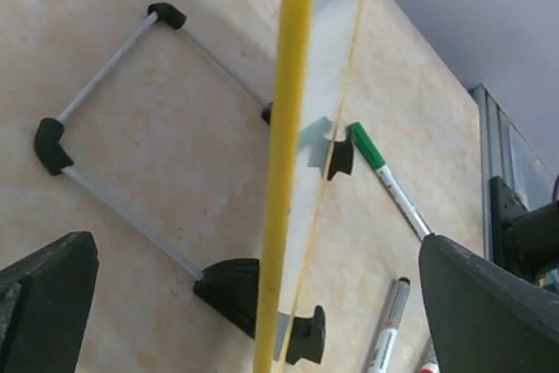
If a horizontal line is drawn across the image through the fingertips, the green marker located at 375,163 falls above it.
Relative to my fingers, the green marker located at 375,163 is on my right.
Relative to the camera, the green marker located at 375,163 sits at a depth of 45.5 cm.
